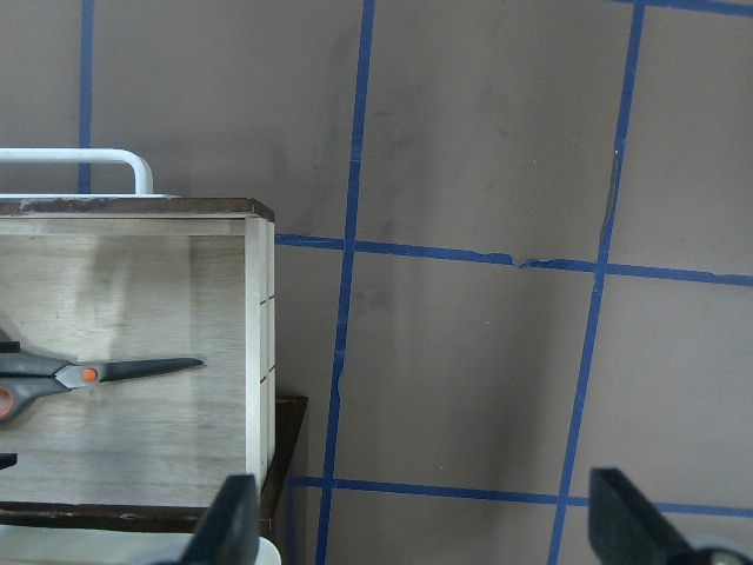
Prompt: What side-to-side motion aligns the claw with the white bar handle?
Response: left by 10.2 in

Prompt: How big a vertical shift, in the gripper frame, aims the gripper at the white bar handle?
Response: up by 4.9 in

Prompt: how far is the scissors at pixel 30,376 off the gripper centerline, left or right?
Response: left by 10.5 in

